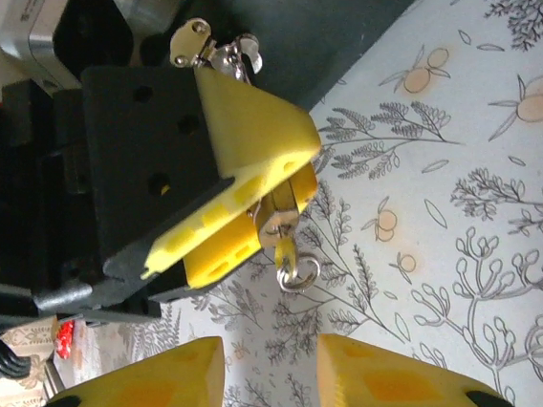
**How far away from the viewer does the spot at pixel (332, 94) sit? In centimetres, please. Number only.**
19.5

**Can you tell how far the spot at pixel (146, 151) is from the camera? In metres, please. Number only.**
0.094

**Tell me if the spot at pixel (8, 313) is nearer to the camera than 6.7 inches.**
yes

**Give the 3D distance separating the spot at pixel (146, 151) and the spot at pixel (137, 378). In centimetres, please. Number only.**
5.3

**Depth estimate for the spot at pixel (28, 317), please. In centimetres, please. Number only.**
9.7

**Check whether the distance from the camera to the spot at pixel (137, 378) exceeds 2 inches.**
yes

